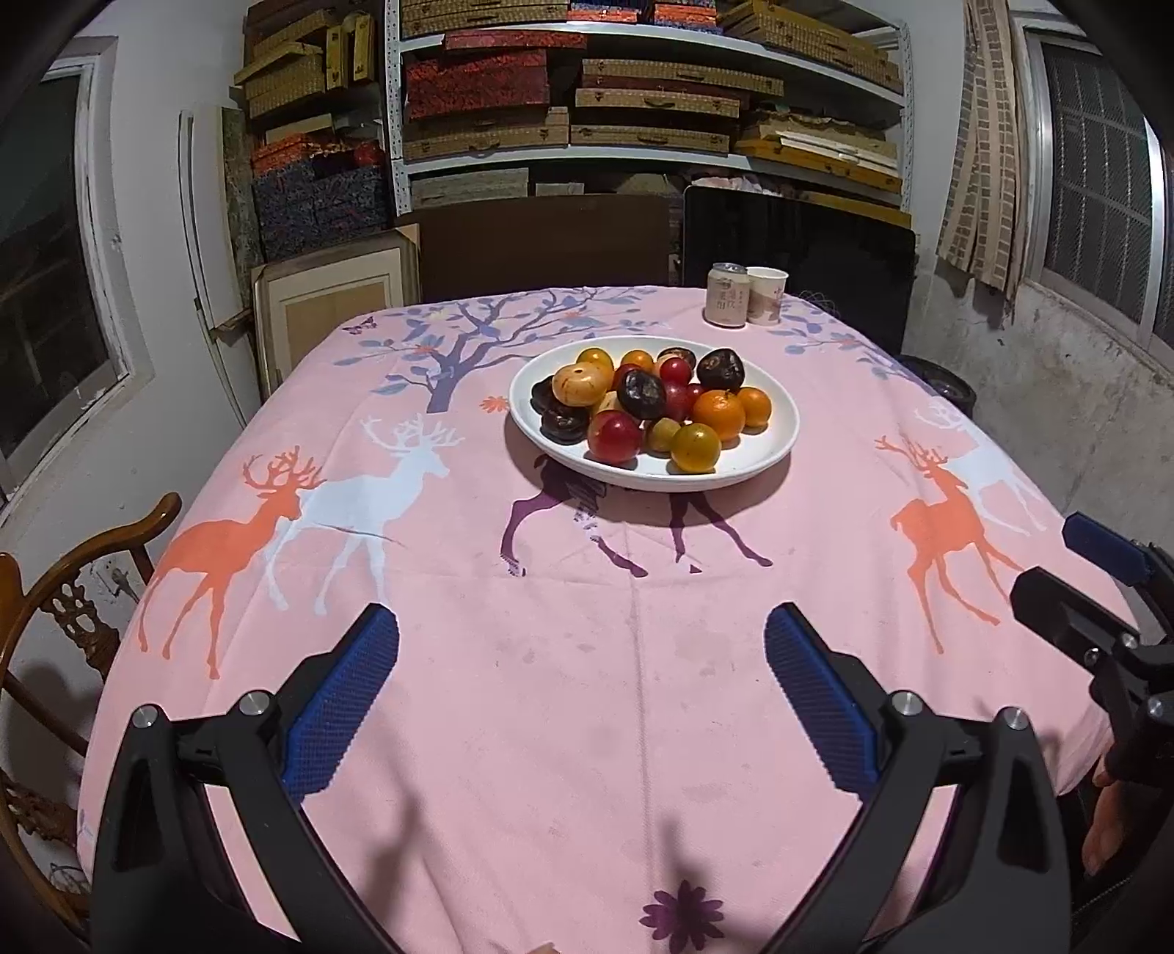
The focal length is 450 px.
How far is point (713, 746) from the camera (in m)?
0.184
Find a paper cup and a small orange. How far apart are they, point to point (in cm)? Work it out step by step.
Paper cup: pixel (768, 282), depth ≈ 58.8 cm
Small orange: pixel (719, 409), depth ≈ 35.2 cm
Difference across the image ≈ 29.4 cm
Depth difference = 58.8 − 35.2 = 23.6 cm
Distance = √(difference across the image² + depth difference²) = √(29.4² + 23.6²) = 37.7 cm
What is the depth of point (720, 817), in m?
0.154
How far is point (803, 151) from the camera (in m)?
1.087
